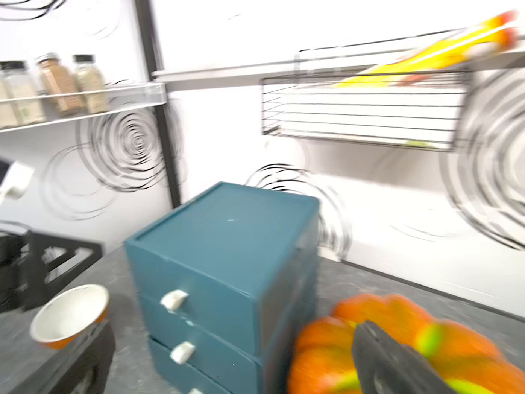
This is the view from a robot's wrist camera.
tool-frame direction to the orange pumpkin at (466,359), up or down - Down
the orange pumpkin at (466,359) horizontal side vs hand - Right
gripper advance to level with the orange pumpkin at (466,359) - 9 centimeters
